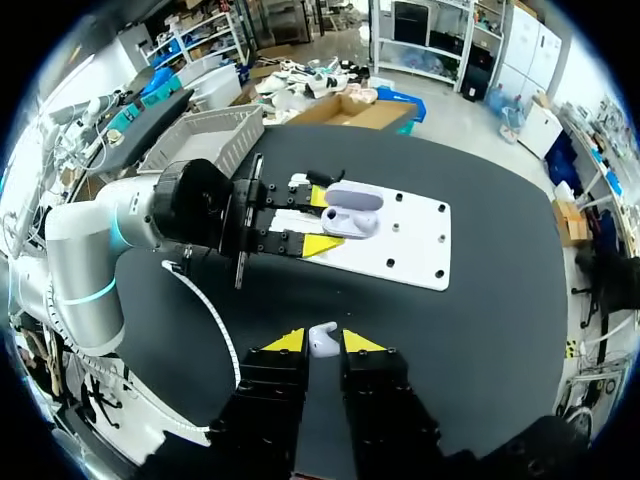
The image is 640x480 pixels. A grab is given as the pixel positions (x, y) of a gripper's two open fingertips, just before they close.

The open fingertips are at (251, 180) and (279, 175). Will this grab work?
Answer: Yes

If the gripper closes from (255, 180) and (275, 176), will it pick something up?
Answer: Yes

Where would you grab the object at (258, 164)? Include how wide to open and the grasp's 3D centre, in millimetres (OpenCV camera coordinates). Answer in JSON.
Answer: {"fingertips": [[250, 180], [278, 179]], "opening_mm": 35, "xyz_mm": [-67, -79, 218]}

